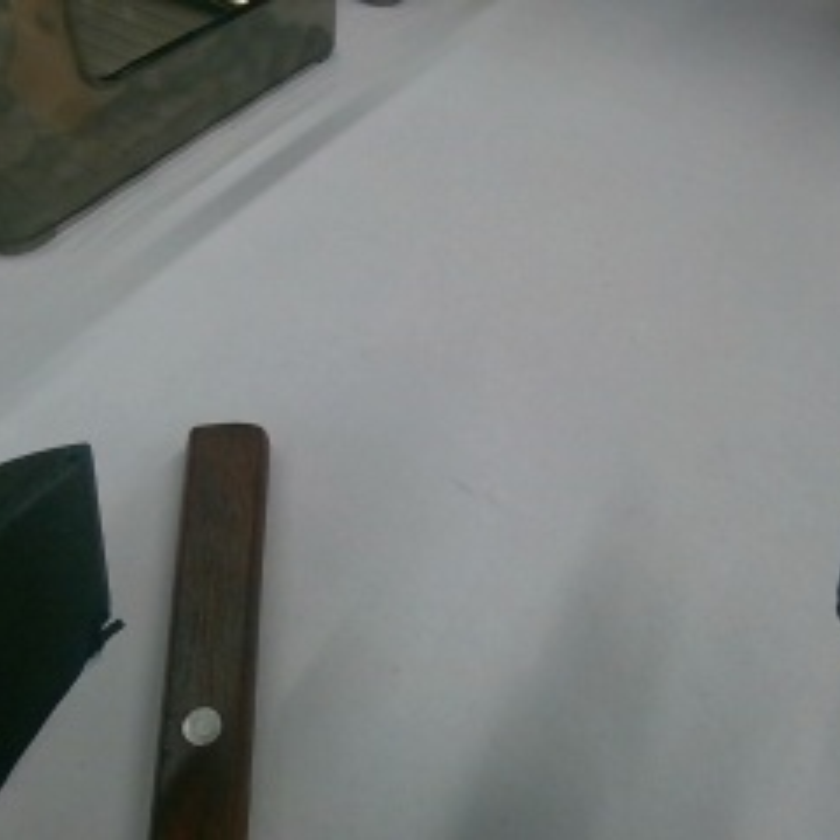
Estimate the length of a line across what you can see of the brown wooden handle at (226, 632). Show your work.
True size ≈ 1.4 cm
Edges: (173, 629), (256, 635)
Size in pixels = √((256 − 173)² + (635 − 629)²) = 83 px
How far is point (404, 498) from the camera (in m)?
0.159
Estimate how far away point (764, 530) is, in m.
0.162
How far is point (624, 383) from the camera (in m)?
0.185
